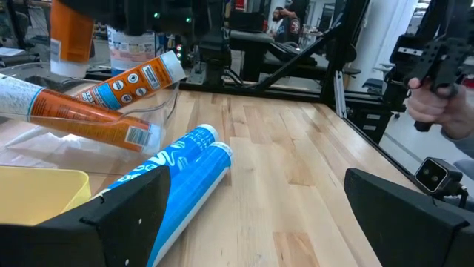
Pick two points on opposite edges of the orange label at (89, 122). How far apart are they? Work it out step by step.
Actual size ≈ 4.3 cm
Edges: (86, 137), (94, 105)
Size in pixels = √((94 - 86)² + (137 - 105)²) = 33 px
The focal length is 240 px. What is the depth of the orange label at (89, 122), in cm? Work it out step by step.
Distance from the camera = focal length × actual size / size in pixels = 240 × 4.3 / 33 = 31.3 cm
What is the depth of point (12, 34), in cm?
330.3
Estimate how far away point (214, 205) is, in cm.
30.6
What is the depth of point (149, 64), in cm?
35.9
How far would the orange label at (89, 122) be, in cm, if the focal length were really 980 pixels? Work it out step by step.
Distance from the camera = focal length × actual size / size in pixels = 980 × 4.3 / 33 = 127.7 cm
